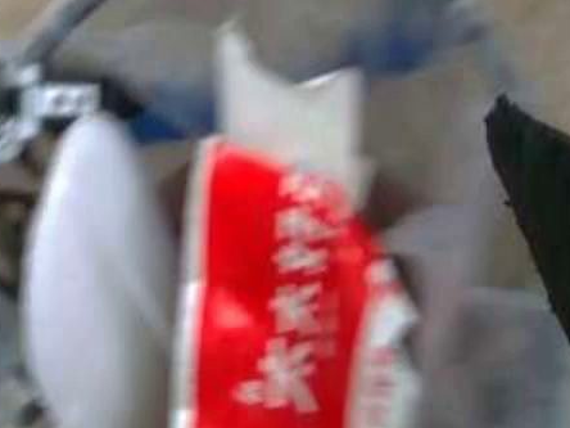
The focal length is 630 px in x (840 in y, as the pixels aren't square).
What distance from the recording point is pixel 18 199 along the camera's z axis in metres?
0.253

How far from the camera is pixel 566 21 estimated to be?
0.818m

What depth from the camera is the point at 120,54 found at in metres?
0.286

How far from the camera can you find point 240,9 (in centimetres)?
29.0

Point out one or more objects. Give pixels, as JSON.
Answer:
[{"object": "white insole", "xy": [96, 312]}, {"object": "red wrapper", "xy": [276, 351]}]

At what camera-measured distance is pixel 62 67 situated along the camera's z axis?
0.273 metres
